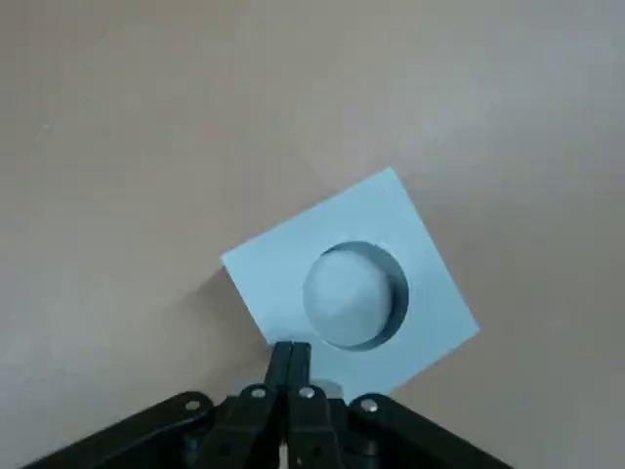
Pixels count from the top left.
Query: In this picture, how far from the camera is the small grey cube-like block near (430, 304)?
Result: 17.7 centimeters
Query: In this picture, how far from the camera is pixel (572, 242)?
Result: 28.1 centimeters
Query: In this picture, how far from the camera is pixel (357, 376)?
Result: 16.8 centimeters
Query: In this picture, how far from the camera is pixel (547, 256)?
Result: 27.7 centimeters
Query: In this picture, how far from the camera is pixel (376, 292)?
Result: 18.7 centimeters
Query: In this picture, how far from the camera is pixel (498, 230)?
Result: 27.2 centimeters
